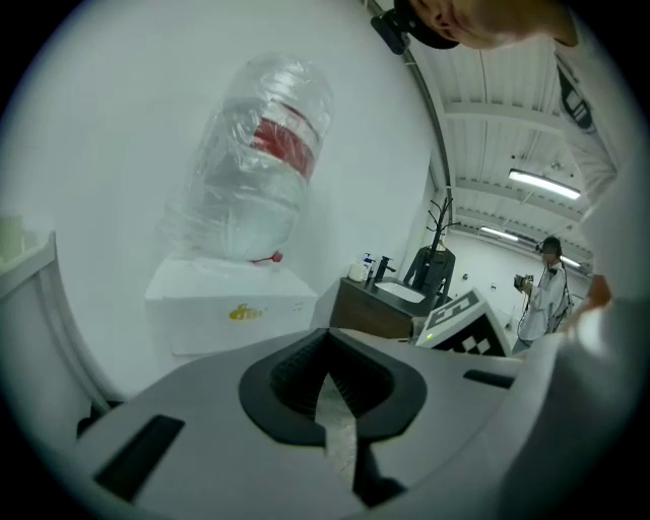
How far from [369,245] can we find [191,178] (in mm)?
925

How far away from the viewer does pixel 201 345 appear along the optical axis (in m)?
0.174

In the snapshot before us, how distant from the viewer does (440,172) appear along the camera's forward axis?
82.71 inches

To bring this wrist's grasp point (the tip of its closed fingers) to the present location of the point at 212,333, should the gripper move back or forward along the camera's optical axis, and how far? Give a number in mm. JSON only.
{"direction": "forward", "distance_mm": 74}

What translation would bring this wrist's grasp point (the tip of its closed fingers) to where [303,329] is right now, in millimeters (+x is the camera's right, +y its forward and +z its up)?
(-58, 200, -101)

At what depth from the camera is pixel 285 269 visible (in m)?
0.385

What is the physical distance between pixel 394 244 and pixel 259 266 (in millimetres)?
1227

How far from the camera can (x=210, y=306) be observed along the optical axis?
0.576 ft

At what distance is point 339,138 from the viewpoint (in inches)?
21.67

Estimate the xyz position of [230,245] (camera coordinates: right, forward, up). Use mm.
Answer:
(-165, 237, 22)

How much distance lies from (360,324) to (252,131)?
2.775 ft

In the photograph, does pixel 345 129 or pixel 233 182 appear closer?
pixel 233 182

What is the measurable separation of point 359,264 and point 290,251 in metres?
0.446

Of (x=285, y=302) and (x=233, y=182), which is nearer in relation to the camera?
(x=233, y=182)

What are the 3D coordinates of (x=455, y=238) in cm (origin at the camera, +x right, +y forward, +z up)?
(442.4, 432.3, 68.3)

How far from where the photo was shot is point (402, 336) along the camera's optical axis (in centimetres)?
59.1

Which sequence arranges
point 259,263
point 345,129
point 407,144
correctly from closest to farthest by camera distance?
point 259,263 → point 345,129 → point 407,144

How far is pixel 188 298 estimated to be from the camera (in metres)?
0.154

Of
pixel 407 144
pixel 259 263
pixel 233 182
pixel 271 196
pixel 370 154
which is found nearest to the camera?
pixel 233 182

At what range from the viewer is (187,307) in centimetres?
15.4

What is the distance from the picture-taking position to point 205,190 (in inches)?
7.14

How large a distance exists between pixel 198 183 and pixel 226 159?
0.190 feet

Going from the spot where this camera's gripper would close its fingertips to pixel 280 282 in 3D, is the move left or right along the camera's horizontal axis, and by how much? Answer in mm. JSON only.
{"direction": "left", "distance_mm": 99}

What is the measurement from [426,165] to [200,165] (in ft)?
6.571

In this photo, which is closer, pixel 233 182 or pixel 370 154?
pixel 233 182

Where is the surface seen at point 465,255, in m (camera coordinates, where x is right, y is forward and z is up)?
(4.664, 4.095, 0.088)

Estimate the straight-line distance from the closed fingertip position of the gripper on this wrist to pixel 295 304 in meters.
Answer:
0.181
